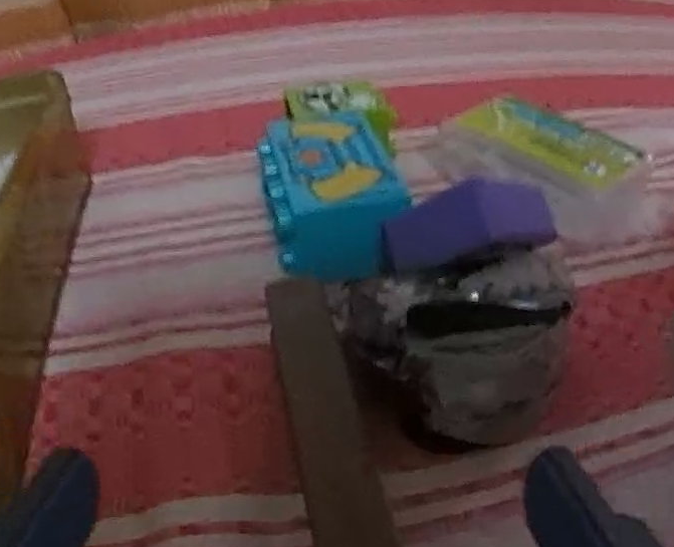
In terms of distance to the camera, which is greater: the spot at pixel [316, 107] or the spot at pixel [468, 542]?
Answer:
The spot at pixel [316, 107]
what depth is the spot at pixel [609, 487] at
(Unit: cm)
Answer:
14.5 centimetres
What's the camera depth reading for the spot at pixel [642, 174]? (Unit: cm)
Answer:
22.2 centimetres
Does the spot at pixel [167, 14] appear closer to the camera than the spot at pixel [158, 405] in this picture? (yes/no)
Answer:
No
What is the distance between the camera and the spot at pixel [134, 335]? (Unit: cm)
Answer:
19.0 centimetres
Any idea how far the spot at pixel [609, 487] is from the spot at pixel [468, 542]? (Unit: cm)
Answer:
4.2 centimetres
Based on this photo, what's the distance between the spot at pixel [167, 14] and the spot at pixel [134, 335]? (Unit: cm)
Answer:
33.4 centimetres
